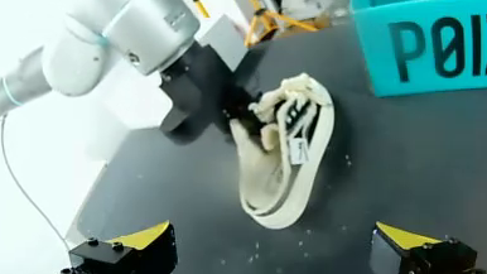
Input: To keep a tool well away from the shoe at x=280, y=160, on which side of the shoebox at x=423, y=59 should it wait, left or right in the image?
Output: right
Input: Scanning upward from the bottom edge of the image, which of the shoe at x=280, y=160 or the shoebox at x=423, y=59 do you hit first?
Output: the shoe
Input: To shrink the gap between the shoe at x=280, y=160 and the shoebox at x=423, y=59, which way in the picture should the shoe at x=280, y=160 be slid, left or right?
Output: right
